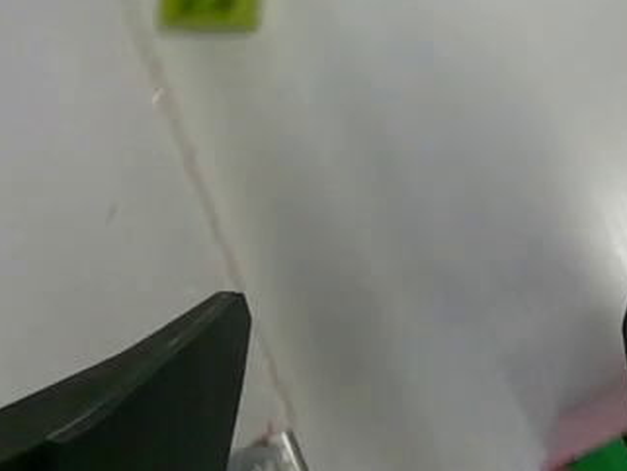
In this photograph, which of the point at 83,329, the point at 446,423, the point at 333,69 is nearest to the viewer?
the point at 446,423

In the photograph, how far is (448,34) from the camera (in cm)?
33.0

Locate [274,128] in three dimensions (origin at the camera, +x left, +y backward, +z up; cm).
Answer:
(1.7, -35.6, 4.9)

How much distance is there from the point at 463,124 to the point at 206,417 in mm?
227

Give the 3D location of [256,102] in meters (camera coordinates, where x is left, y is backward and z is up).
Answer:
(0.025, -0.359, 0.061)

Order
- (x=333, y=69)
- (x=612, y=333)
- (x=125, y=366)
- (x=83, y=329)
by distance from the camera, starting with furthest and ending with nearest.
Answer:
(x=83, y=329) > (x=333, y=69) > (x=612, y=333) > (x=125, y=366)

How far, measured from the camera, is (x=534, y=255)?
31.5 centimetres

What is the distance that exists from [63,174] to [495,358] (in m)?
0.219

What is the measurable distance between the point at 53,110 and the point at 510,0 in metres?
0.222

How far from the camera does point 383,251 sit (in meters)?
0.337

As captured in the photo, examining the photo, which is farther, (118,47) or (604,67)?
(118,47)

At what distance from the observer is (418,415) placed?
0.329 metres

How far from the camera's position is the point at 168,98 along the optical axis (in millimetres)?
372

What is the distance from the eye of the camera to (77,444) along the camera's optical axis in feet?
0.286

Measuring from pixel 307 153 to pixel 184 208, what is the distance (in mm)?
62

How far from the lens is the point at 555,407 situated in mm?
310

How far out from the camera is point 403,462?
0.331 m

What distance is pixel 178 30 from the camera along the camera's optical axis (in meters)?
0.373

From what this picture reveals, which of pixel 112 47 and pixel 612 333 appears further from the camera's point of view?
pixel 112 47

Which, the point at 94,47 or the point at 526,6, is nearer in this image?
the point at 526,6

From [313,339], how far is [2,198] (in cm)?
16.8

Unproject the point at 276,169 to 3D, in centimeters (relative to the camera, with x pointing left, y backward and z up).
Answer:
(1.6, -35.5, 3.0)

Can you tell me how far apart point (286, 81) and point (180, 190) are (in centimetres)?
7.0
